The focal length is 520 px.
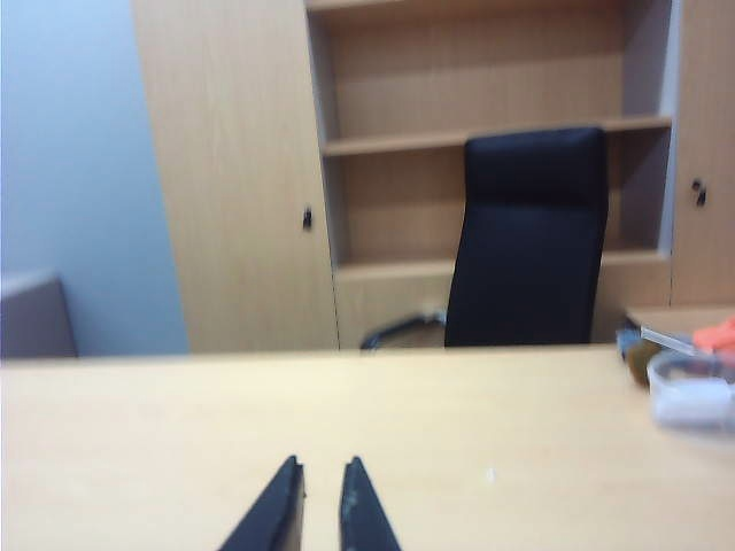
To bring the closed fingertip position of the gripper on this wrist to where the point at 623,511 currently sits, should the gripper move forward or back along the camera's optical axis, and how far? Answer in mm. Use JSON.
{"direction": "forward", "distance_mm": 475}

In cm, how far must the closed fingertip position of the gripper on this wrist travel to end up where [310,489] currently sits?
59.5

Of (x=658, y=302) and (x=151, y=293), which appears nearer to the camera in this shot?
(x=658, y=302)

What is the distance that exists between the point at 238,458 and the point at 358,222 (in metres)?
1.548

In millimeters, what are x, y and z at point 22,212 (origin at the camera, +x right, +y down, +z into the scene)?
(-1634, -283, 2436)

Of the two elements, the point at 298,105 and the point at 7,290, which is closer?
the point at 298,105

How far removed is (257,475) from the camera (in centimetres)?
67.6

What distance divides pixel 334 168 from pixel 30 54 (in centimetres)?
149.6

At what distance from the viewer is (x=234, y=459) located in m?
0.715

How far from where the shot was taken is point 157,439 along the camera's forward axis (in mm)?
785

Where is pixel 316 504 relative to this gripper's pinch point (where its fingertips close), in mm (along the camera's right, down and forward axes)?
(-59, 233, 518)

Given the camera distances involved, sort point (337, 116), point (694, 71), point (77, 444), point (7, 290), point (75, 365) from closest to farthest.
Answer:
point (77, 444), point (75, 365), point (694, 71), point (337, 116), point (7, 290)

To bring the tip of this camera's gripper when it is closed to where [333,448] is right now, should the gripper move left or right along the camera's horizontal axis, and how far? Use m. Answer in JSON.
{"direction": "left", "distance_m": 0.047}

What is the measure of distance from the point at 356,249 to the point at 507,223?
0.835 m

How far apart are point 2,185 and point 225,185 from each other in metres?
1.412

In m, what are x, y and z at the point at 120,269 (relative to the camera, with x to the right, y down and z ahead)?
(-1.203, -0.022, 2.484)

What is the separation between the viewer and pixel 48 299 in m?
2.487

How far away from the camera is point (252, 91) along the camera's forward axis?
5.304ft

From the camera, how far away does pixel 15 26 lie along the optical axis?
2.219 m

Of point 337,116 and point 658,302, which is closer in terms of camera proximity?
point 658,302

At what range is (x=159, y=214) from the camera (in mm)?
2397

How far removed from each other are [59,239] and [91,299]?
31.3 cm

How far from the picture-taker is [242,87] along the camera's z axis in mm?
1616

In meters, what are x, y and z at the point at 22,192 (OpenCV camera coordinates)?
(-1.616, -0.375, 2.409)

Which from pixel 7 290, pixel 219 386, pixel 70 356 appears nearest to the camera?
pixel 219 386

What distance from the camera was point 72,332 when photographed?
2.593 m

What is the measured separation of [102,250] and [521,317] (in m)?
1.984
